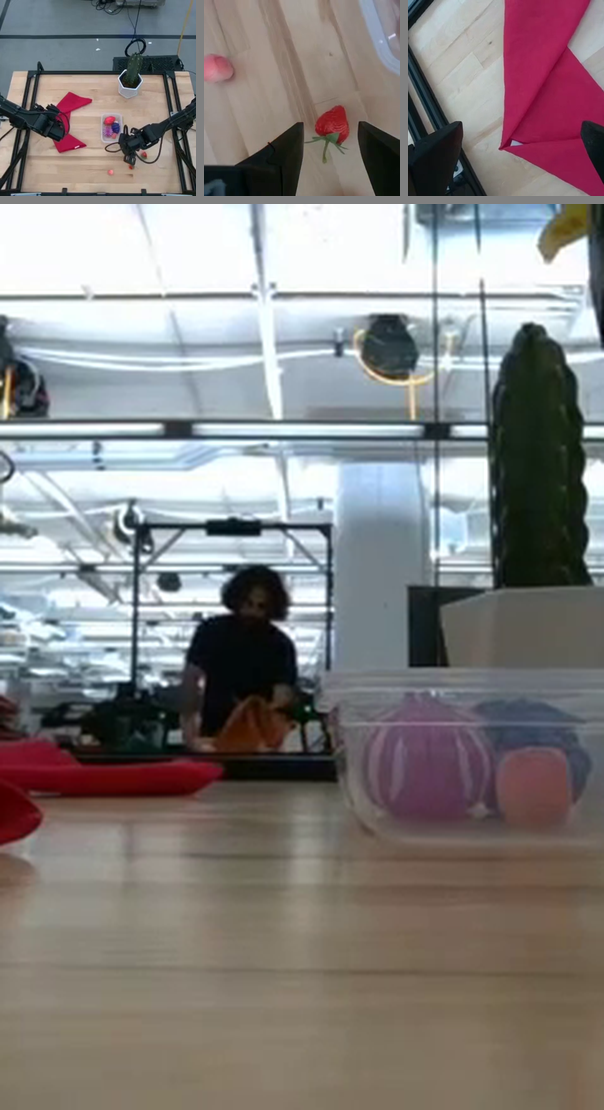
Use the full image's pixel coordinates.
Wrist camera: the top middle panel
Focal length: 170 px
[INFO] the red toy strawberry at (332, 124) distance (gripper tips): 4.2 centimeters
